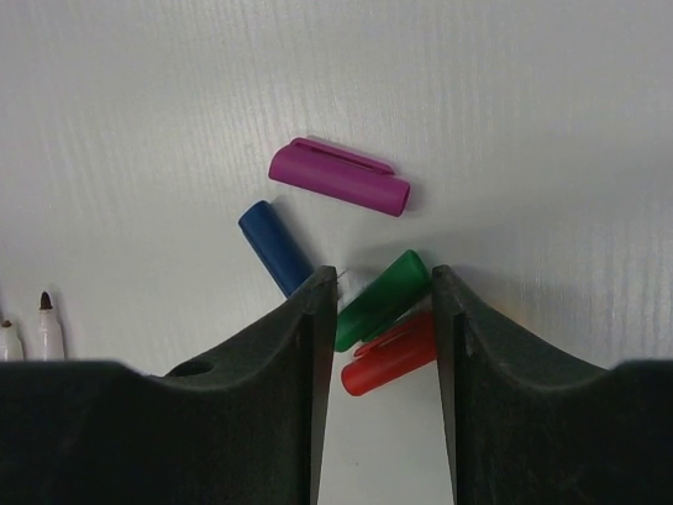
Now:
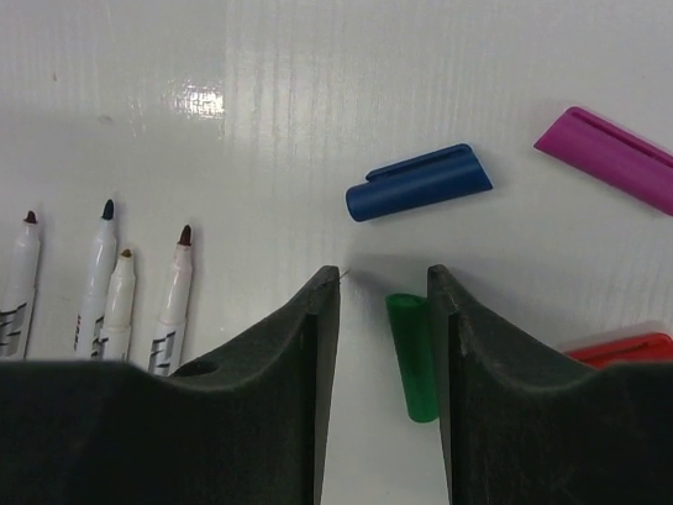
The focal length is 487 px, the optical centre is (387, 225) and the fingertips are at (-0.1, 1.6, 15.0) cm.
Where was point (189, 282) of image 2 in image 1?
[59, 338]
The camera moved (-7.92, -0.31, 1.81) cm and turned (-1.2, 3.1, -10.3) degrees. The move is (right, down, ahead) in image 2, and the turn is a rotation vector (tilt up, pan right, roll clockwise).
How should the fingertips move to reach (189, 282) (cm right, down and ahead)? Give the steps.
Same point in image 1: (59, 338)
Lens distortion: small
With the camera's turn undone = (59, 338) rotated by (1.2, -3.1, 10.3) degrees = (6, 267)
Disparity in x = 6 - 189 = -183 px
Pixels from centre = 6 - 387 = -381 px
Depth = (focal length * move right - pixels from centre * move ahead) / disparity = (487 * (-7.92) - (-381) * 1.81) / (-183) = (-3857.04 - (-689.61)) / (-183) = -3167.43 / (-183) = 17.3 cm
Right of the camera = (x - centre x) * depth / focal length = (189 - 387) * 17.3 / 487 = -7.0 cm
Down from the camera = (y - centre y) * depth / focal length = (282 - 225) * 17.3 / 487 = 2.0 cm
From the fingertips = (right, down, depth) - fingertips = (-7.0, 2.0, 17.3) - (-0.1, 1.6, 15.0) = (-6.9, 0.4, 2.3) cm
Between the fingers? no
